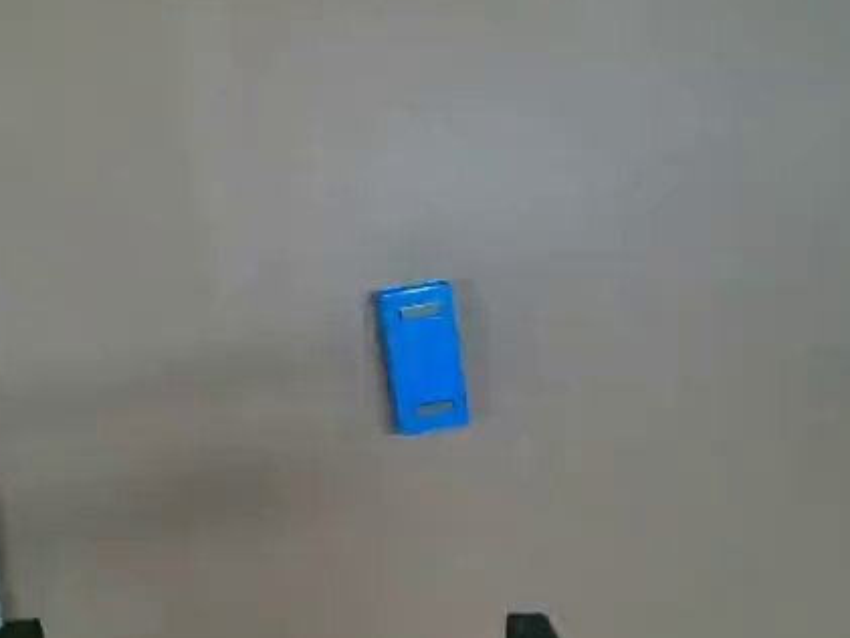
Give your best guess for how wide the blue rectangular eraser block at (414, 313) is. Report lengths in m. 0.054 m
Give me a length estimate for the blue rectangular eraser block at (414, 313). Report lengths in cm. 10.6 cm
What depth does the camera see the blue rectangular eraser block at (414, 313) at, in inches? 22.2 in
